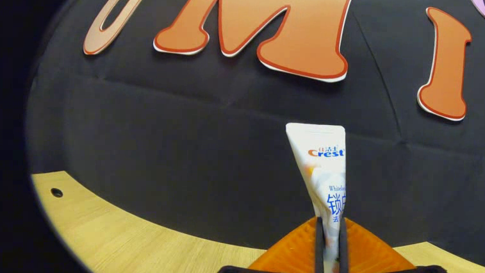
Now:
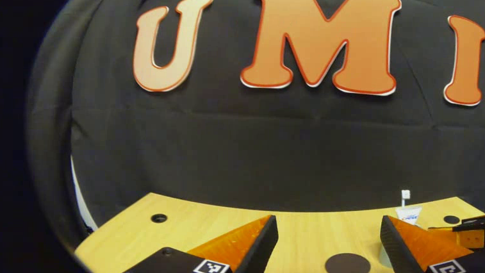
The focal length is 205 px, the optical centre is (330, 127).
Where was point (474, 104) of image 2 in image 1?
[457, 119]
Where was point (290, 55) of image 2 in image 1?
[214, 17]
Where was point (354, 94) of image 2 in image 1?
[285, 74]
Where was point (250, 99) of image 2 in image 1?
[159, 68]
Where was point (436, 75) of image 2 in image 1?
[409, 71]
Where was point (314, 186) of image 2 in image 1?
[210, 208]
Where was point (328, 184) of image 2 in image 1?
[229, 210]
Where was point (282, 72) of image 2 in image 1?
[197, 36]
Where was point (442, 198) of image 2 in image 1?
[408, 244]
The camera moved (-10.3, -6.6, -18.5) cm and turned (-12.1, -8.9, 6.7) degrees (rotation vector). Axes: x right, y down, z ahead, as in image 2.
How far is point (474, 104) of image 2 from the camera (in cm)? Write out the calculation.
In image 1: (457, 119)
Lens distortion: too large to triangulate
Depth by eye ≈ 54.9 cm
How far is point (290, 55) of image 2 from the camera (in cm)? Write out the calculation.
In image 1: (214, 17)
Lens distortion: too large to triangulate
Depth by eye ≈ 44.8 cm
